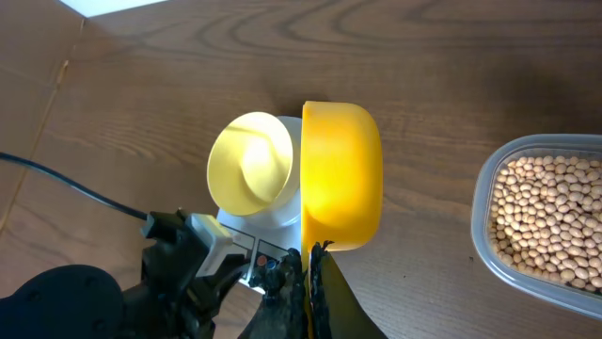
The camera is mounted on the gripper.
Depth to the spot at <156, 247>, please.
10.8 inches.
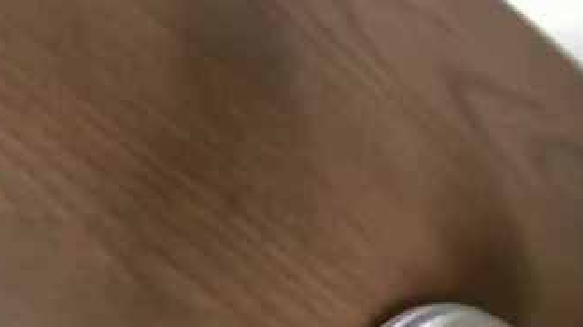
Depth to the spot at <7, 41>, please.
11.9 inches.
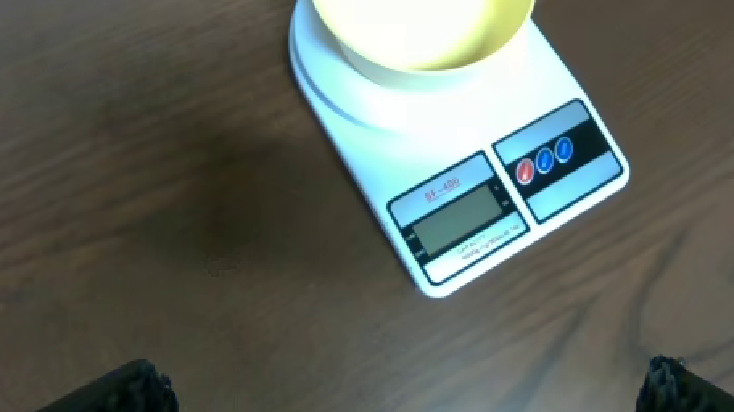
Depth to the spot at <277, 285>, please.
12.0 inches.
